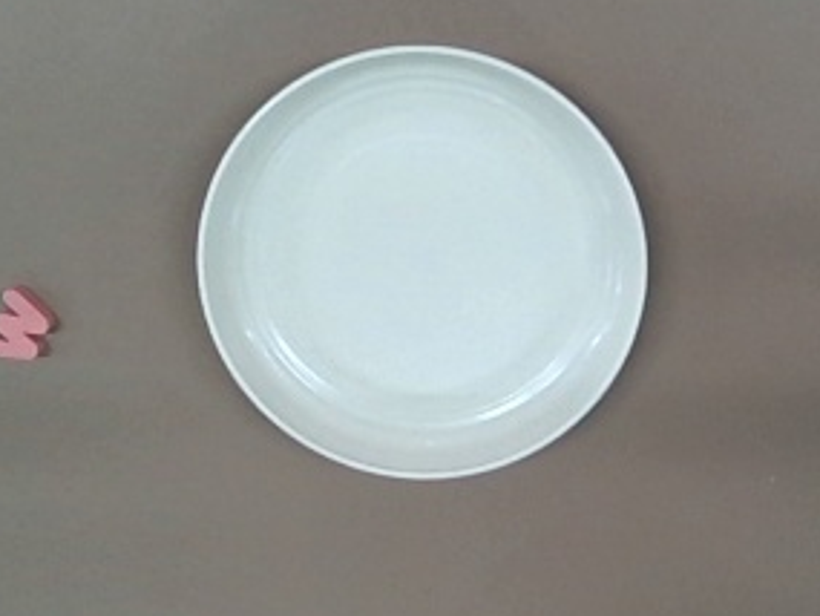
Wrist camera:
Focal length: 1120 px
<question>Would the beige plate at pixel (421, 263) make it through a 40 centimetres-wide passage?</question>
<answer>yes</answer>
